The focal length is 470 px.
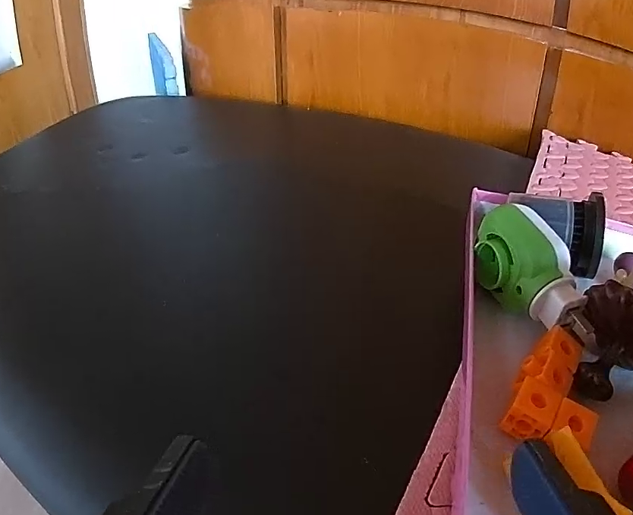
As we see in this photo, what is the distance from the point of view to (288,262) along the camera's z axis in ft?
1.11

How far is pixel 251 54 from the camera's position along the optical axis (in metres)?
0.69

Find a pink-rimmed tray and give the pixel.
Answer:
[473,393]

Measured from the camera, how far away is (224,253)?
1.168 feet

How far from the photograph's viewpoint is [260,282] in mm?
322

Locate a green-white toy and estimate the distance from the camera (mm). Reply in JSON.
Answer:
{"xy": [521, 256], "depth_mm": 219}

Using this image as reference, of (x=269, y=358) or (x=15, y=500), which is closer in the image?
(x=269, y=358)

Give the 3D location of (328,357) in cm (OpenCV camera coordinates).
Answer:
(0.6, 5.6, 25.9)

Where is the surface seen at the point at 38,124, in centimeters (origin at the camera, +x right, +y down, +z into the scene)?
(-108.4, -54.4, 153.1)

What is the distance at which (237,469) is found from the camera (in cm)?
20.3

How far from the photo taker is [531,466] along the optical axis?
0.09m

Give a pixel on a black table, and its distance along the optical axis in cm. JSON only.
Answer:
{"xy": [179, 279], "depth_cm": 33.1}

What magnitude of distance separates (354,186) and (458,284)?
167 mm

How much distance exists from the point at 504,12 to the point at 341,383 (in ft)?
1.55

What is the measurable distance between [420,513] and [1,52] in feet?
6.13

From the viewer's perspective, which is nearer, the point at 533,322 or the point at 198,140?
the point at 533,322

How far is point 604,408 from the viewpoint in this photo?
0.19 metres

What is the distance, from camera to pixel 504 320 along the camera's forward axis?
9.41 inches

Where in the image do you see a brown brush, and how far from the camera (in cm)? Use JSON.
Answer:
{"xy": [628, 328], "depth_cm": 18.1}

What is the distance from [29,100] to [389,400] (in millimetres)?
1812

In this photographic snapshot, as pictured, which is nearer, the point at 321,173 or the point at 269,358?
the point at 269,358
